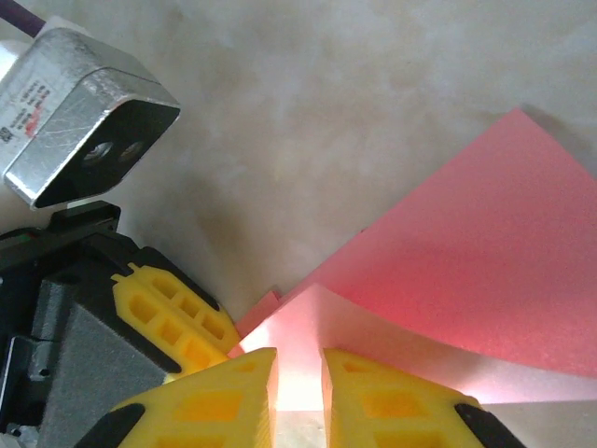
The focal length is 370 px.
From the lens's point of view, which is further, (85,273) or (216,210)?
(216,210)

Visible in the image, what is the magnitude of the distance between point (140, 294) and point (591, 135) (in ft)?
0.455

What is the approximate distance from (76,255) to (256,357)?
8.3cm

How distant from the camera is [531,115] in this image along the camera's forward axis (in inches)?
3.87

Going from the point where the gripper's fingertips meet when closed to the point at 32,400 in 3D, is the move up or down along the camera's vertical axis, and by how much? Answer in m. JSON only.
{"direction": "down", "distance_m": 0.023}

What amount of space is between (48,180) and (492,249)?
0.118m

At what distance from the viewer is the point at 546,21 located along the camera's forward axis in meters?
0.096

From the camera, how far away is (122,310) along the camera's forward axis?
11.2 cm

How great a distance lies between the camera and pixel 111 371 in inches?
4.17

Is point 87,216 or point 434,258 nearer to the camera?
point 434,258

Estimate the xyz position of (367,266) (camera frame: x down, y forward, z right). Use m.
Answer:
(0.012, 0.118, 0.022)

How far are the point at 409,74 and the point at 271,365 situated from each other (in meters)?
0.095

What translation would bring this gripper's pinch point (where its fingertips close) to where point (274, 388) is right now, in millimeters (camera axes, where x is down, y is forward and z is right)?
(1, -10, -6)

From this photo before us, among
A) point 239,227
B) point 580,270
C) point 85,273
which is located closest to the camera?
point 580,270

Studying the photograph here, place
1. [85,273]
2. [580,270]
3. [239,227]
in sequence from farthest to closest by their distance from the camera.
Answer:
[239,227], [85,273], [580,270]

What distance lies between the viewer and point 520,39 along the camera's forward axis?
99mm

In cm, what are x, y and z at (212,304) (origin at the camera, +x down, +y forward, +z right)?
(3.1, 14.9, -3.5)

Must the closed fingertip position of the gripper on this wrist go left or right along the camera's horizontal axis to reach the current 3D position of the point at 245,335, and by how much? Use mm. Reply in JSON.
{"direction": "left", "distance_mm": 21}

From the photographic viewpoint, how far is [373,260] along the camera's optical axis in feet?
0.384

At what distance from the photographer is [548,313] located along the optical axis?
9.4cm

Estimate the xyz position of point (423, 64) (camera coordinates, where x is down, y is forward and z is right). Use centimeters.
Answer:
(-5.0, 11.2, 3.8)

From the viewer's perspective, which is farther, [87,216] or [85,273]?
[87,216]

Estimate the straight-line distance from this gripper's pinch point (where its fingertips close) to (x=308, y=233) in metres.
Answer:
0.053

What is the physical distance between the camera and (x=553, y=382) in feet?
0.308

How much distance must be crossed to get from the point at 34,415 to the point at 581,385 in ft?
0.543

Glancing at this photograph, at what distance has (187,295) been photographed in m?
0.143
